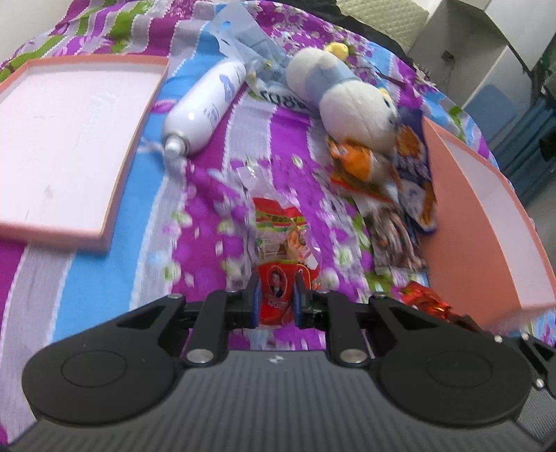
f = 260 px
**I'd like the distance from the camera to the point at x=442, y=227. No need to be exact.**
About 30 cm from the camera.

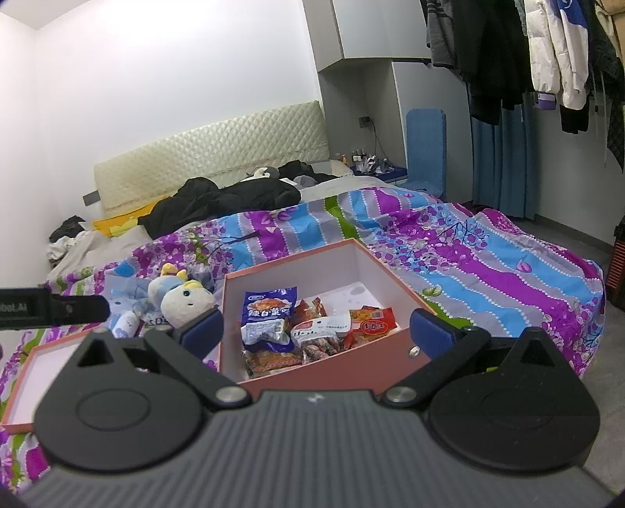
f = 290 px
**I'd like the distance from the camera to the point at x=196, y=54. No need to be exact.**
About 171 cm from the camera.

